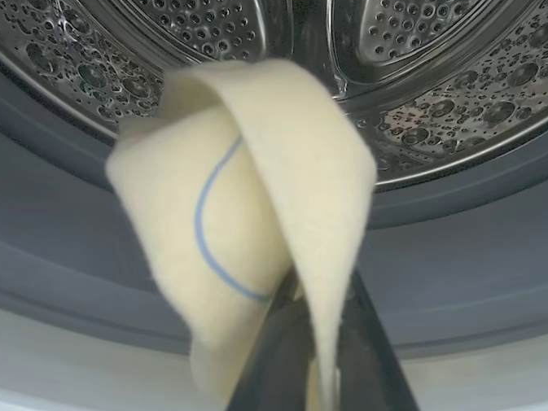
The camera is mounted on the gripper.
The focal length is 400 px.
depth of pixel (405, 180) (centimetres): 18.0
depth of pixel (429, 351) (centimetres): 13.6
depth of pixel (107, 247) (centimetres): 13.7
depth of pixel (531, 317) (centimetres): 11.9
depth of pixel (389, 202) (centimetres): 17.0
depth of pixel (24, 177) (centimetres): 13.7
